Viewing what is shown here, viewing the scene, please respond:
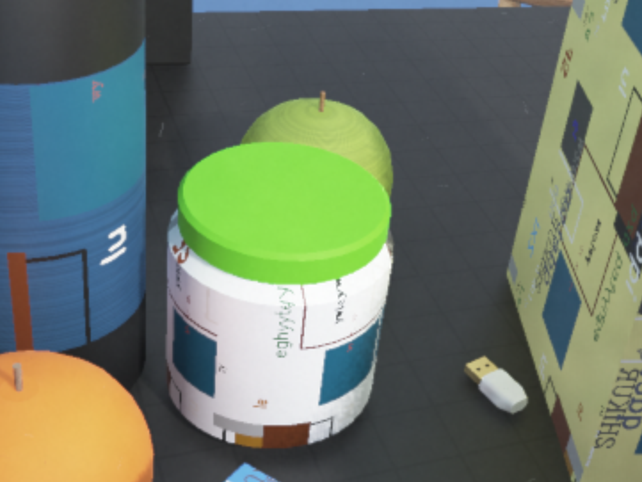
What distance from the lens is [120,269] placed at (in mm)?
417

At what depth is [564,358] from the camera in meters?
0.45

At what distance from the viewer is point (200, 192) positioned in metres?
0.41

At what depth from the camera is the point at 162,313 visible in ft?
1.65

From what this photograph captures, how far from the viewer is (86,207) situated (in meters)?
0.39

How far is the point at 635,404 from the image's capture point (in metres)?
0.40

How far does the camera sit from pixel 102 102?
1.209 feet

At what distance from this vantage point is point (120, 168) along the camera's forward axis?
391 millimetres
